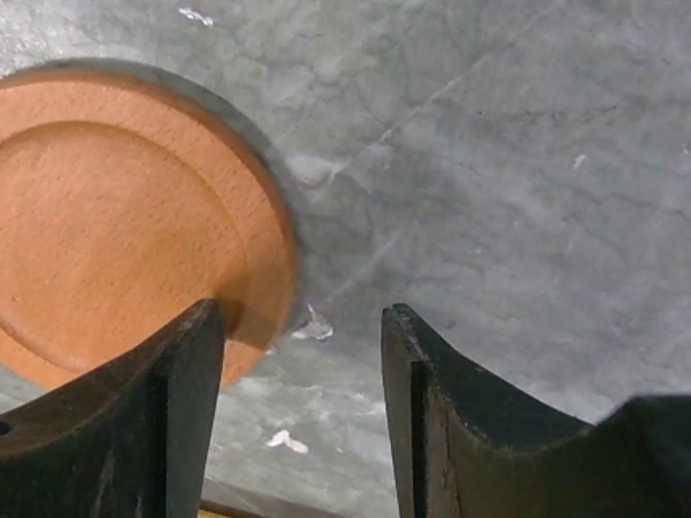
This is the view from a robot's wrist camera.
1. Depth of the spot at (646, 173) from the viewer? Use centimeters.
13.7 cm
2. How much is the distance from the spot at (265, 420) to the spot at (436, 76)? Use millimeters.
105 mm
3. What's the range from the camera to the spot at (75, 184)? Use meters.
0.138 m
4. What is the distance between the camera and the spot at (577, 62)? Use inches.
4.9 in
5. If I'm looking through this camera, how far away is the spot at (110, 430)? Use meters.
0.079 m
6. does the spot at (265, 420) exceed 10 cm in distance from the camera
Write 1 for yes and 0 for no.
1
